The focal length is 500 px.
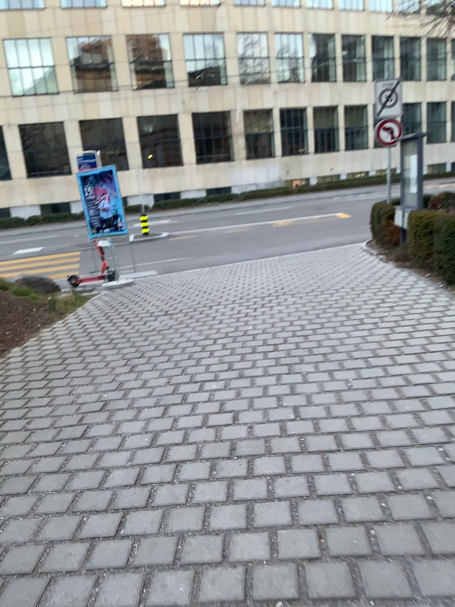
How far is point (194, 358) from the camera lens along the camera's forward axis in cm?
460

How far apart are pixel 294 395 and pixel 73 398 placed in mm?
1742

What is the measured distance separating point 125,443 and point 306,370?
5.16ft

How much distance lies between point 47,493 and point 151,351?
91.8 inches

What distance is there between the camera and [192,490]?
99.3 inches

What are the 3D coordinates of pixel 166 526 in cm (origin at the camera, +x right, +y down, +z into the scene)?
(-27, 103, 227)

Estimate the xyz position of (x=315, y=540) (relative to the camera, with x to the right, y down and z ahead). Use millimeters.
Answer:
(366, 1004, 2078)

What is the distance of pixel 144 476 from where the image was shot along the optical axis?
8.87 ft

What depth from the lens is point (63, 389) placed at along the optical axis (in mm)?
4230

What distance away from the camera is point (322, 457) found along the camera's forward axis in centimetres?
269

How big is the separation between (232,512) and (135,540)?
1.47 ft

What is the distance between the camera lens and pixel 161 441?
3.09 meters

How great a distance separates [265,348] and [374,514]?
251 cm

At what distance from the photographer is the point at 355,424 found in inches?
119

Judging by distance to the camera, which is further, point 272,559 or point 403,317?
point 403,317

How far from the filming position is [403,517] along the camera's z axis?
85.4 inches

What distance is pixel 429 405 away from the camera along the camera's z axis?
3.12 m

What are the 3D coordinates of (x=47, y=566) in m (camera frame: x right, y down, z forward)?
(-0.75, 1.13, 2.11)

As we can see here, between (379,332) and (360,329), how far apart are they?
0.67ft
